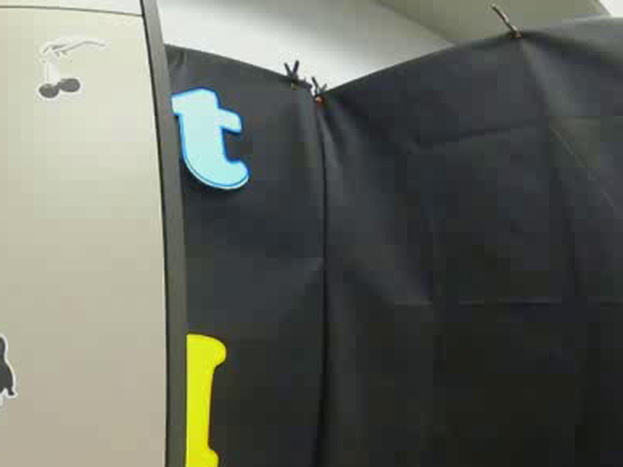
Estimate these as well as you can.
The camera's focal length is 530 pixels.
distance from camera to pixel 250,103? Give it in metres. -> 1.206 metres
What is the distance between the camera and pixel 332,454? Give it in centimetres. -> 93.9 centimetres
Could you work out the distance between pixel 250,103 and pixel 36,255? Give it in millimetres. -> 942 millimetres
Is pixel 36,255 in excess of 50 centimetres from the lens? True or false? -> False
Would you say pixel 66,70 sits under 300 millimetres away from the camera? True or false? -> False
